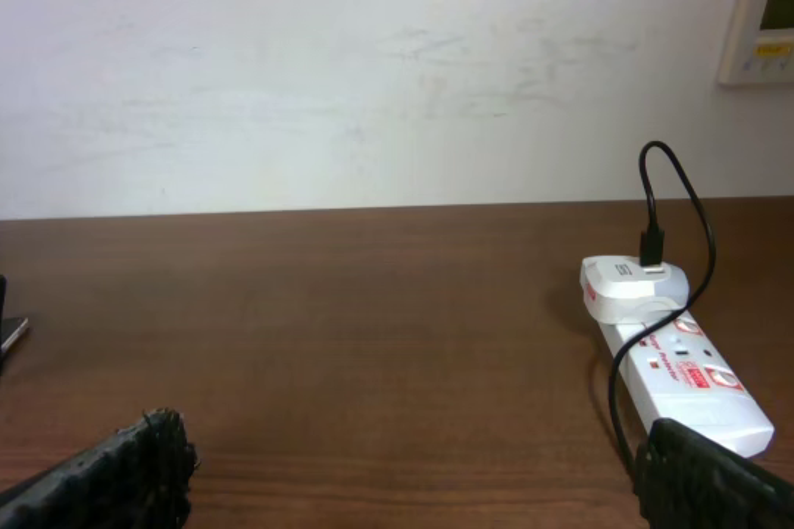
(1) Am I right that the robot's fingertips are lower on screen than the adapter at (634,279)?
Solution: Yes
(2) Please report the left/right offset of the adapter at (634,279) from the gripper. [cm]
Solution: Right: 15.2 centimetres
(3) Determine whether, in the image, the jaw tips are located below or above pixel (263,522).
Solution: Above
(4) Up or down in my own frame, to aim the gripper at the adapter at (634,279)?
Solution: Down
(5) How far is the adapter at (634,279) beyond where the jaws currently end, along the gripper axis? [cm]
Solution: About 23.4 centimetres
